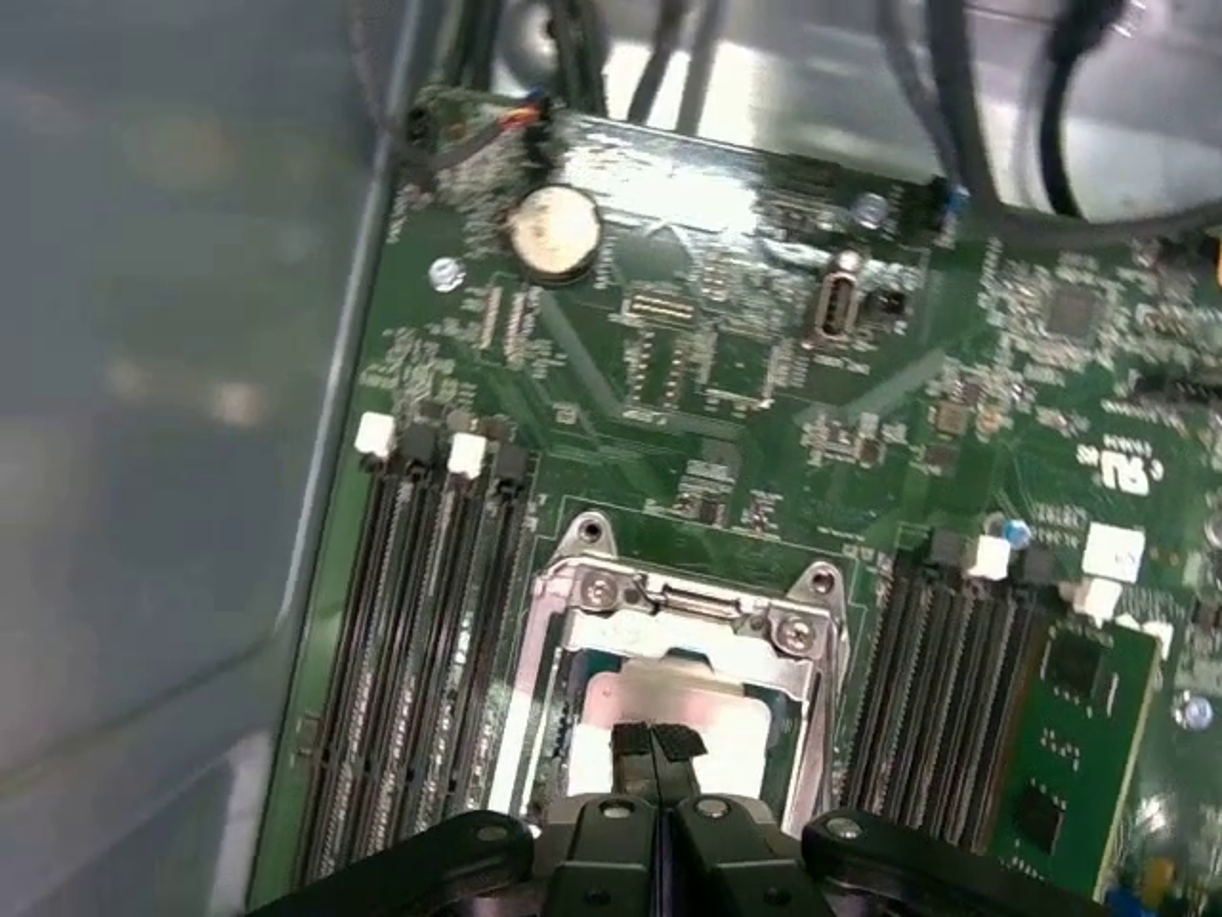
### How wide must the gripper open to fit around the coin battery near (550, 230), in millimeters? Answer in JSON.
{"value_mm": 22}

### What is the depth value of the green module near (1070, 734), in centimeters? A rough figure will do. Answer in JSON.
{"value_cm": 16}

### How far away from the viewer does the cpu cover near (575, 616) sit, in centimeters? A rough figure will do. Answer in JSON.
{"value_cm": 17}

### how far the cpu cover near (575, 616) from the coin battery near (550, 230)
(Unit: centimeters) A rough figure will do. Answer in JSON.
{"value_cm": 9}

